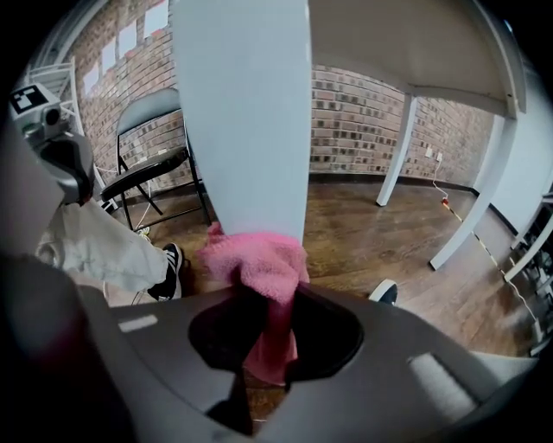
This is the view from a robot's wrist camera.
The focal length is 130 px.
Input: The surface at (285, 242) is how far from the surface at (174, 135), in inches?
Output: Looks like 44.1 inches.
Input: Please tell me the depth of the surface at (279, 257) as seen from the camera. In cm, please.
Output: Close to 8.9 centimeters.
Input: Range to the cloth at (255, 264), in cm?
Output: It's 8.5 centimeters away.
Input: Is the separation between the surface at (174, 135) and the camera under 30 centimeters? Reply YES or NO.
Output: NO
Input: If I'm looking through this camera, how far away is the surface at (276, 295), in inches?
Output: That's 3.1 inches.
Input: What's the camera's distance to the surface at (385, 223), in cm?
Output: It's 61.7 centimeters away.
